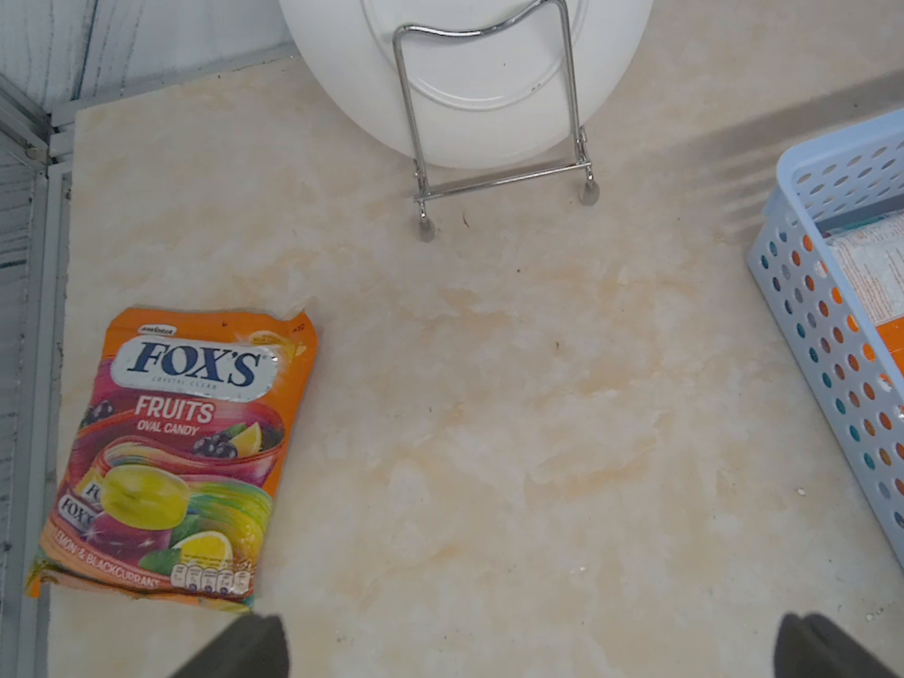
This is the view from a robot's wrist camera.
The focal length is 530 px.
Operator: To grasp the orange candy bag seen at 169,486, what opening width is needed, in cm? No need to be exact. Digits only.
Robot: 12
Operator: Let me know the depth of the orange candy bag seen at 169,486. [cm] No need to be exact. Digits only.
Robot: 29
